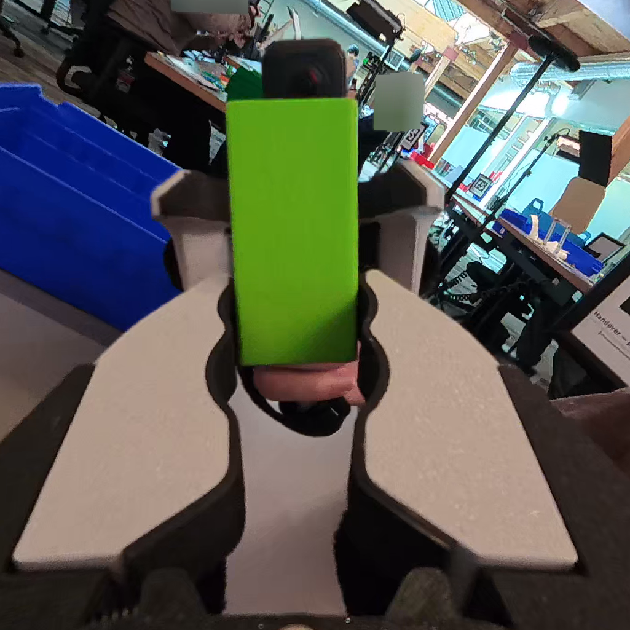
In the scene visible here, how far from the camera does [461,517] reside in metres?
0.067

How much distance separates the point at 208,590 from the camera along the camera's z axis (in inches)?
11.42

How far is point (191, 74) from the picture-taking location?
1.705 metres

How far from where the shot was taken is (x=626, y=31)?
151.24 inches

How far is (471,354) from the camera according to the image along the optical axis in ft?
0.317

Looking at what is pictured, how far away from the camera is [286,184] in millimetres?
110

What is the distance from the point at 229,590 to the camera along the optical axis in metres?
0.300

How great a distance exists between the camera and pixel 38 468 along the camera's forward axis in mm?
72

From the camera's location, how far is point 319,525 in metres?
0.385
